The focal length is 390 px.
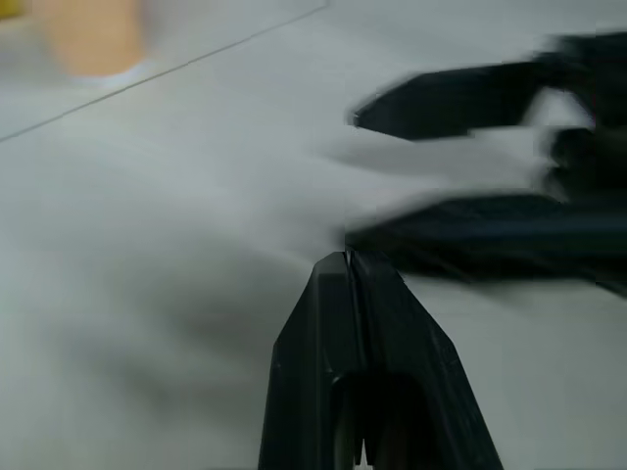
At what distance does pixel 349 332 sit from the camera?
65 mm

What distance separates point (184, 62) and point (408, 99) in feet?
0.665

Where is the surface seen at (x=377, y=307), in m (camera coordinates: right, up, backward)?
(0.011, -0.013, -0.068)

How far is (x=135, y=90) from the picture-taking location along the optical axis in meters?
0.264

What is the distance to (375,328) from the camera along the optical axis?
65 millimetres

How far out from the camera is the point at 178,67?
0.289m

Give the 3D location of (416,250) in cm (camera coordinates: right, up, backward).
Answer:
(2.5, -0.3, -9.4)

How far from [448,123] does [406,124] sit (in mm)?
18

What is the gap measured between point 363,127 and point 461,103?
0.138 ft

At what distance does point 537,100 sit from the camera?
0.157 meters

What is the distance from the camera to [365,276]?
0.076m

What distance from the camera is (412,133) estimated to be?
6.67 inches

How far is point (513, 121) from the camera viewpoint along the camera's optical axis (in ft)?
0.533

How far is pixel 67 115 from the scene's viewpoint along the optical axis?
0.795ft

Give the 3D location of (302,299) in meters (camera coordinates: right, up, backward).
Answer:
(-0.002, -0.012, -0.077)
